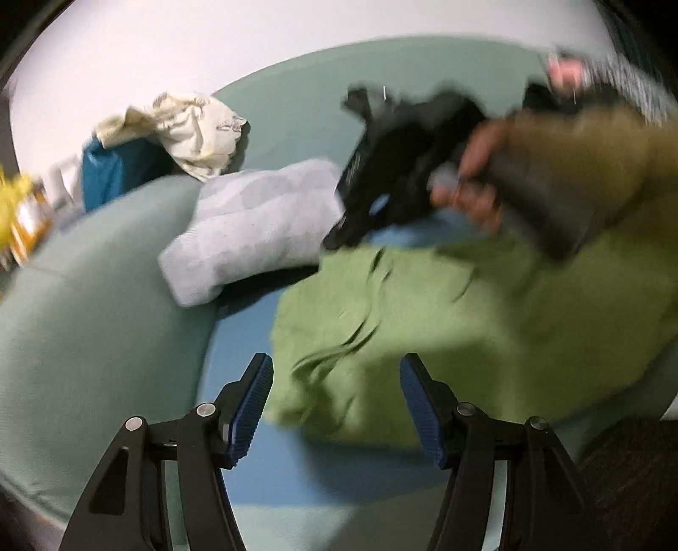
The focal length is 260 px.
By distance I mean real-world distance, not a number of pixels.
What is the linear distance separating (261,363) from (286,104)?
540mm

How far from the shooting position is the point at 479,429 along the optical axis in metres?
0.065

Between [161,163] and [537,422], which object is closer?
[537,422]

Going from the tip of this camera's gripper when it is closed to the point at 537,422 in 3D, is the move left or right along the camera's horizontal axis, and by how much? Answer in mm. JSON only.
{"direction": "right", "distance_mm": 71}

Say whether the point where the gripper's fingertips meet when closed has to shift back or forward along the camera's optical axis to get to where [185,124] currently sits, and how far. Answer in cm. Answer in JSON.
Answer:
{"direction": "forward", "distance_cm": 24.6}

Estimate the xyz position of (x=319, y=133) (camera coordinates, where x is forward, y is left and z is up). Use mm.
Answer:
(484, 36, 328)

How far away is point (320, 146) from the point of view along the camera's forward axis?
0.497 metres

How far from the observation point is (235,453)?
66 millimetres

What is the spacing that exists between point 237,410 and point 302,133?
54.5cm

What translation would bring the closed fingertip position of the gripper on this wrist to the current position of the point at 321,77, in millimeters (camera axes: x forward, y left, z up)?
(292, 32, 482)

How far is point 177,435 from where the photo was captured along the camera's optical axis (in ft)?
0.200

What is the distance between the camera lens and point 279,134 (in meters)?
0.472

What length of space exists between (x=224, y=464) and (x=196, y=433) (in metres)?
0.013

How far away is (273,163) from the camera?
50.0cm

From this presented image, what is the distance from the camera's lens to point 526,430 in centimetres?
6.1

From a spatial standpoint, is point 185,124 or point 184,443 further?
point 185,124

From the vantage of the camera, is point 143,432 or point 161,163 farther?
point 161,163

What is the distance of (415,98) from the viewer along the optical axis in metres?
0.464

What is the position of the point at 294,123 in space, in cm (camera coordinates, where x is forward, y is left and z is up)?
(46.6, 8.8, 34.4)

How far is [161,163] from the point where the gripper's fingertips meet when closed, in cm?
53.5

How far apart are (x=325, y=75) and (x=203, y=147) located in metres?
0.296

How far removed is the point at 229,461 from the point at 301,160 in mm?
550

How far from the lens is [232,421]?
7.3cm

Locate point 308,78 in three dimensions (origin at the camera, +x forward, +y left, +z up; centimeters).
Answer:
(41.9, 5.9, 44.3)

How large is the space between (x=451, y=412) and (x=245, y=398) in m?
0.073
